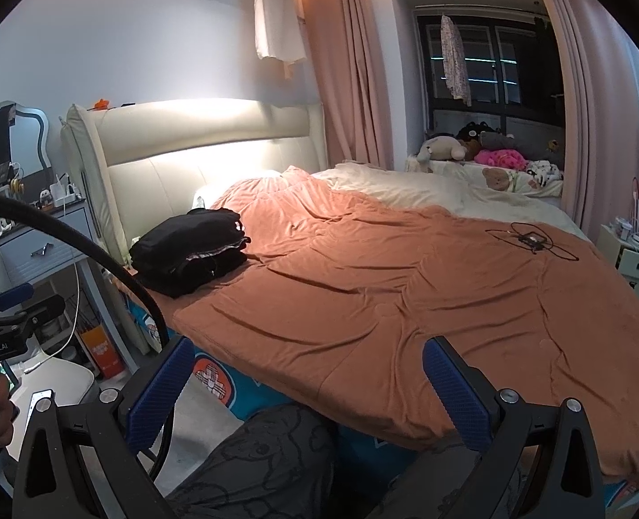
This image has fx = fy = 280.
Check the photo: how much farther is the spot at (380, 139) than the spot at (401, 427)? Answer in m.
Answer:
1.428
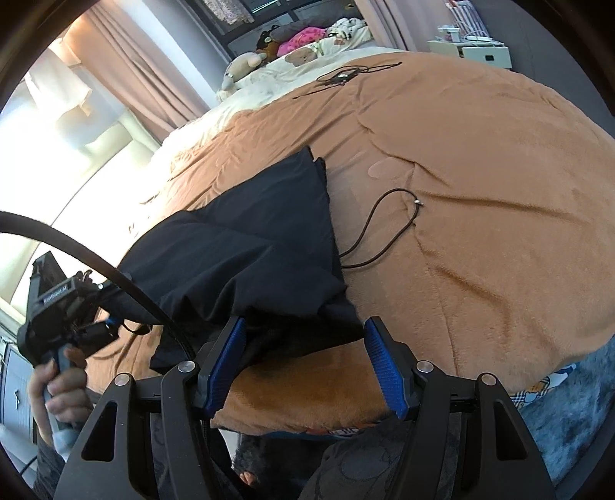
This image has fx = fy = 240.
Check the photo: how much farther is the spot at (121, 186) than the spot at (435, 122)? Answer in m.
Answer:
0.765
